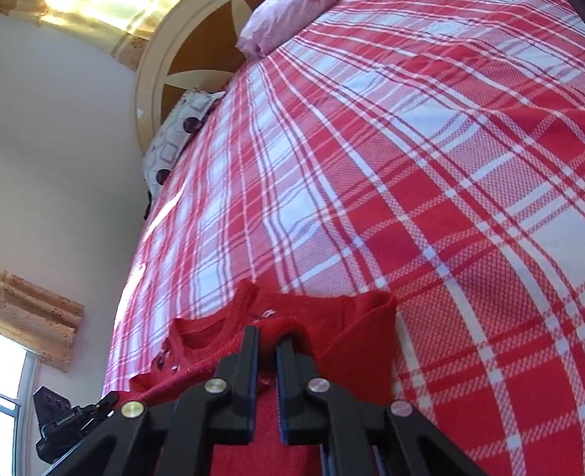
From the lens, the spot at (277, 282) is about 25.5 centimetres away.
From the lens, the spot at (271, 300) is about 24.2 centimetres away.
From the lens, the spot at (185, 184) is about 78.5 centimetres away.
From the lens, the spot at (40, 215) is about 127.4 centimetres away.
